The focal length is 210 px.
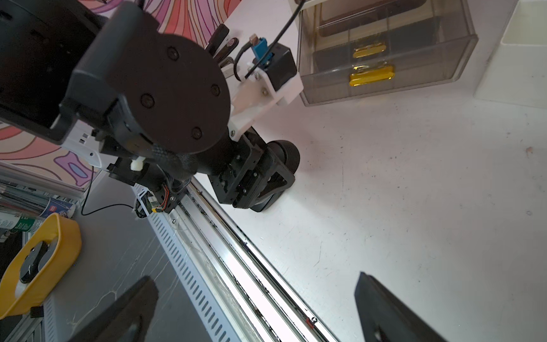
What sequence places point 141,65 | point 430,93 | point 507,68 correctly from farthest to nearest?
point 430,93 > point 507,68 > point 141,65

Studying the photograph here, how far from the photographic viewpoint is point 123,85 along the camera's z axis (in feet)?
0.299

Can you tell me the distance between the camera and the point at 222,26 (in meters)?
0.606

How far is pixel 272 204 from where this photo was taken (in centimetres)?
39.8

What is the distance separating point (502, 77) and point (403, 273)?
0.877 ft

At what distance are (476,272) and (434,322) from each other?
0.072 m

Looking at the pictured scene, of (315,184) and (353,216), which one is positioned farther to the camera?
(315,184)

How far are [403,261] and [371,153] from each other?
153 millimetres

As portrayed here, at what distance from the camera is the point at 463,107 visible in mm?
337

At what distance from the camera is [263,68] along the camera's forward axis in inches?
8.04

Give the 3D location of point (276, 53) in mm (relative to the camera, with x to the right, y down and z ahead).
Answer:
(2, -109, 211)

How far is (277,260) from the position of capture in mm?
357

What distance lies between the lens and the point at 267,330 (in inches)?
12.69

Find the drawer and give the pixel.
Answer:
(425, 72)

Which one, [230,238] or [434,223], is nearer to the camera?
[434,223]

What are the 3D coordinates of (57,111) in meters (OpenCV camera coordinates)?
(-0.141, -0.036, 0.129)

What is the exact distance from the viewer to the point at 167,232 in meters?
0.465

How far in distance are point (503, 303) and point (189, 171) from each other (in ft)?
1.166
